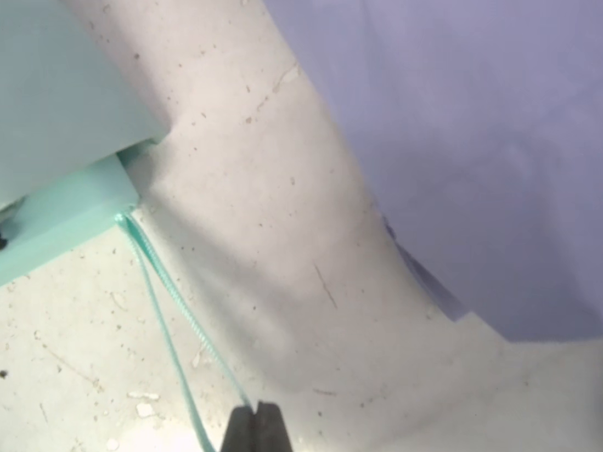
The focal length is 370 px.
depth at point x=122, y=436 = 0.123 m.
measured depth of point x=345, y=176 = 0.113 m.
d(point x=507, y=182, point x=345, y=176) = 0.046 m.
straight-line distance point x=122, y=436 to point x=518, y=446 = 0.123 m.
